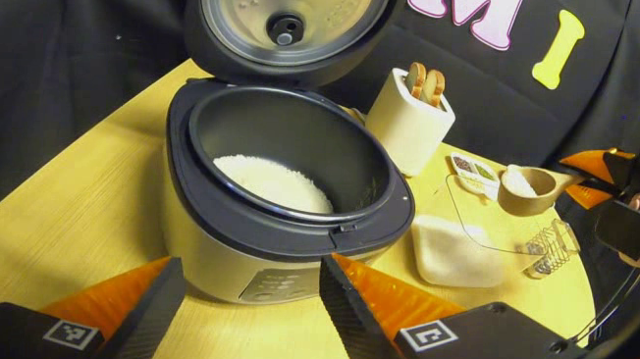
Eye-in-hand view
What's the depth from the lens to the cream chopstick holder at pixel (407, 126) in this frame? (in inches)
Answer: 21.7 in or so.
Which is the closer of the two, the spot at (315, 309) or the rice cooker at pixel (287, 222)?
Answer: That would be the rice cooker at pixel (287, 222).
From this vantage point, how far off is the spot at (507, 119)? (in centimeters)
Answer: The camera is 85.9 cm from the spot at (507, 119).
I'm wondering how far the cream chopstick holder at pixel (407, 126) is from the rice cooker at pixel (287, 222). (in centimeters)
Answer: My estimate is 39.8 cm.
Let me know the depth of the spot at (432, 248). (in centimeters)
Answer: The spot at (432, 248) sits about 46.0 cm away.
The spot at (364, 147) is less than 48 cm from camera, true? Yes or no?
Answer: yes
